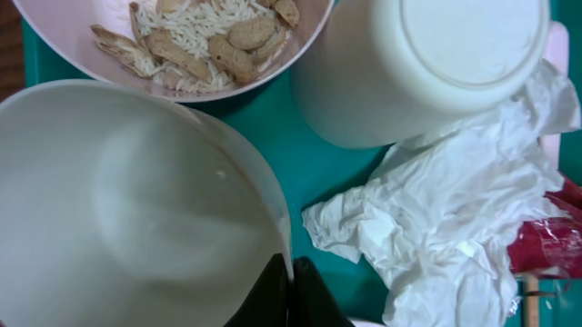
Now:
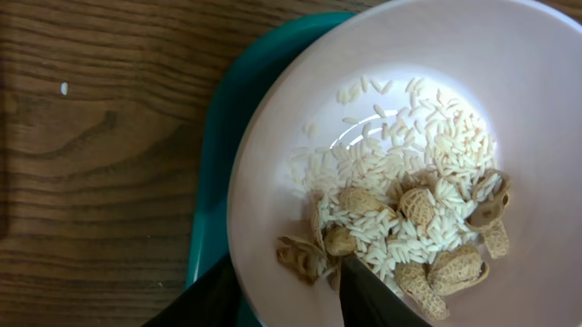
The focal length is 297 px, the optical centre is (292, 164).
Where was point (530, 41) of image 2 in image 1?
out of view
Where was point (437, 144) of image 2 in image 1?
out of view
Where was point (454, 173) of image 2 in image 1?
out of view
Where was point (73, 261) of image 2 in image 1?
out of view
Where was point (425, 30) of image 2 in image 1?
out of view
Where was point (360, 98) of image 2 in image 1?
out of view
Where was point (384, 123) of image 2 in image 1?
out of view
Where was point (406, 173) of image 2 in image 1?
out of view
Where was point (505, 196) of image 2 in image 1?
out of view
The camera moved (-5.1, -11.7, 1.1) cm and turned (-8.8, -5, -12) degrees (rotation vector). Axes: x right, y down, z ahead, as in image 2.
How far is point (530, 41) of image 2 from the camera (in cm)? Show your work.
Match in image 1: out of view, so can't triangulate
Estimated depth ≈ 8.4 cm
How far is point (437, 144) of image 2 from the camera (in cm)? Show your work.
Match in image 1: out of view, so can't triangulate
Estimated depth ≈ 11.0 cm
